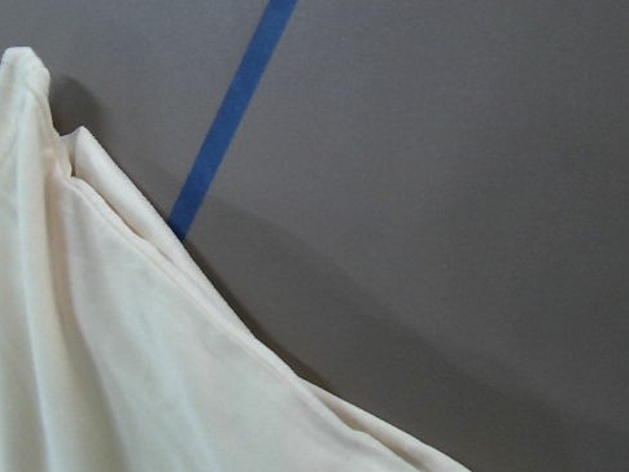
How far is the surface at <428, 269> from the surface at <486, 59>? 7 cm
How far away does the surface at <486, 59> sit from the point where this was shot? 19 cm
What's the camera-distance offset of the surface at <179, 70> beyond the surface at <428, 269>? 3 cm
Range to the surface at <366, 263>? 20 cm
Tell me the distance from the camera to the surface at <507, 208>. 19 cm
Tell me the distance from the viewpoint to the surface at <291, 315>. 21 cm
